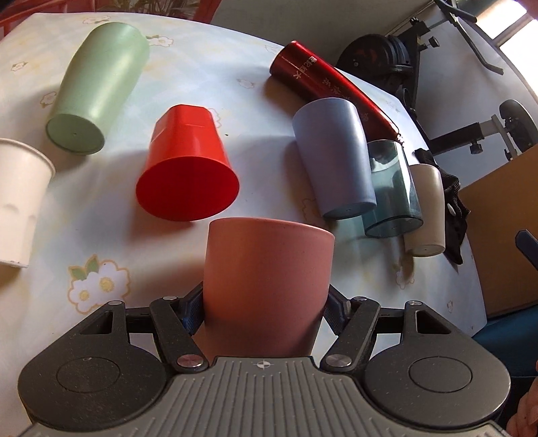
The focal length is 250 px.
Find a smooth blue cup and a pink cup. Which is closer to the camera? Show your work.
Smooth blue cup: at (333, 158), depth ≈ 20.0 cm
Pink cup: at (267, 286), depth ≈ 9.5 cm
Comparison: 9.5 < 20.0
Answer: pink cup
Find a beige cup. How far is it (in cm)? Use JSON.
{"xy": [427, 208], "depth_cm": 24.6}
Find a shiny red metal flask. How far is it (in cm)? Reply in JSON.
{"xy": [330, 87], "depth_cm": 25.9}
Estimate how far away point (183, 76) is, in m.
0.226
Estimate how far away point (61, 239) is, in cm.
12.5
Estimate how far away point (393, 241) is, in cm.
27.0
